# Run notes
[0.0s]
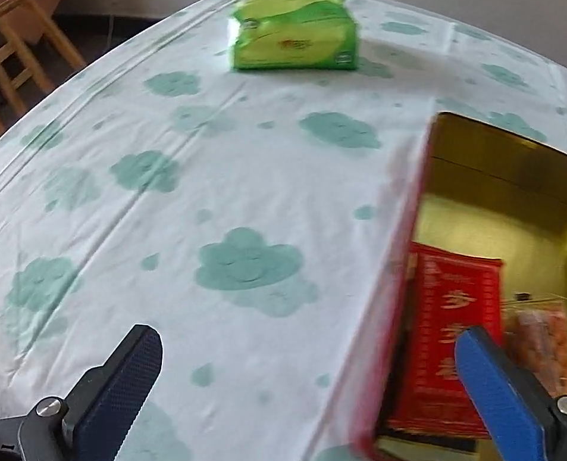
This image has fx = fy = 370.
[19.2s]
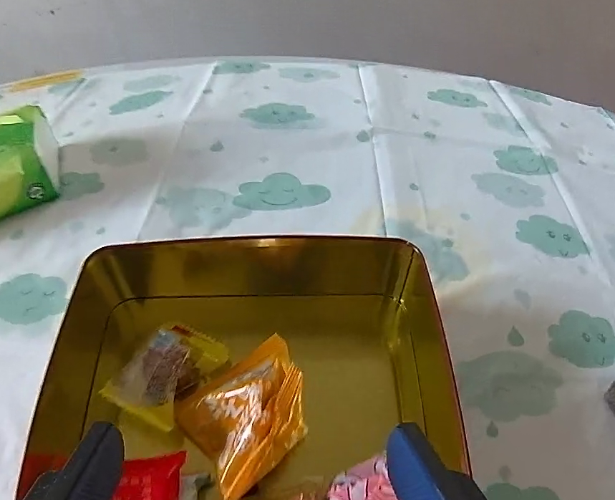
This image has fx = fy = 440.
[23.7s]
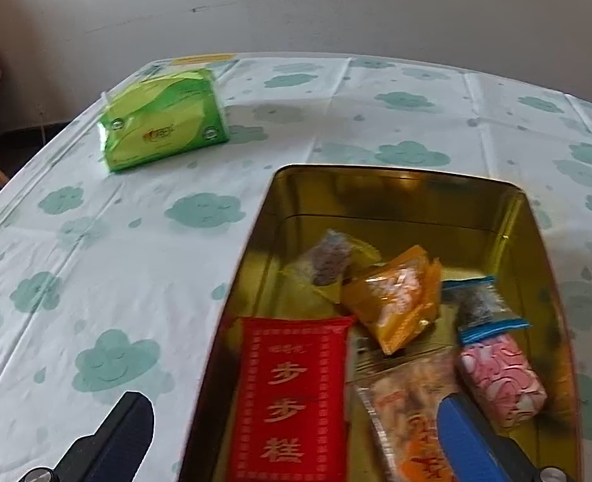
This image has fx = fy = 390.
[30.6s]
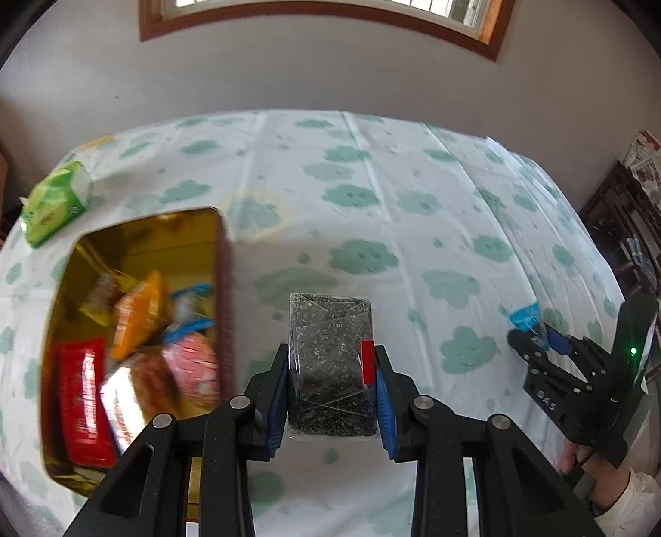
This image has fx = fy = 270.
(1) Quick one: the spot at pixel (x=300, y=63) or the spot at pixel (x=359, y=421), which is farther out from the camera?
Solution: the spot at pixel (x=300, y=63)
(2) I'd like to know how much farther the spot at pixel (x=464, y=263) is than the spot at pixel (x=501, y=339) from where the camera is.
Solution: around 0.050 m
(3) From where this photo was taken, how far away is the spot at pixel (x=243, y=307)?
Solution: around 0.215 m
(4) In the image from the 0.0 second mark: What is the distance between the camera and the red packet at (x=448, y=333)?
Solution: around 0.168 m
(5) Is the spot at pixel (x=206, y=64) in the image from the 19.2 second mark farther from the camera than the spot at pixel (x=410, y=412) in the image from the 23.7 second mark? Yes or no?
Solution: yes
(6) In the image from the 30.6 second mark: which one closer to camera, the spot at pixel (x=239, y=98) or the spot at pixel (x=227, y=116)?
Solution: the spot at pixel (x=227, y=116)
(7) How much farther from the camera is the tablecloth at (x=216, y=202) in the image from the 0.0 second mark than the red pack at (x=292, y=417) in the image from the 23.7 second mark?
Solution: 0.094 m
